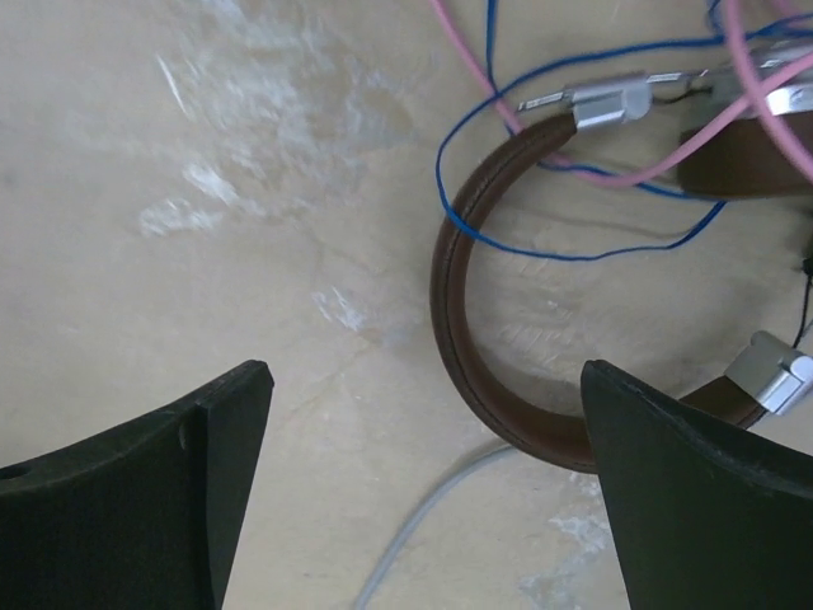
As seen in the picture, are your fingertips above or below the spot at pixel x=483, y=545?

Above

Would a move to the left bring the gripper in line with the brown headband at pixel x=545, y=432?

No

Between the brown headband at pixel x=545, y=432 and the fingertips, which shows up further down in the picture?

The brown headband at pixel x=545, y=432

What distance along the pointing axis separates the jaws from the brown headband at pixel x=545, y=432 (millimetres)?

22

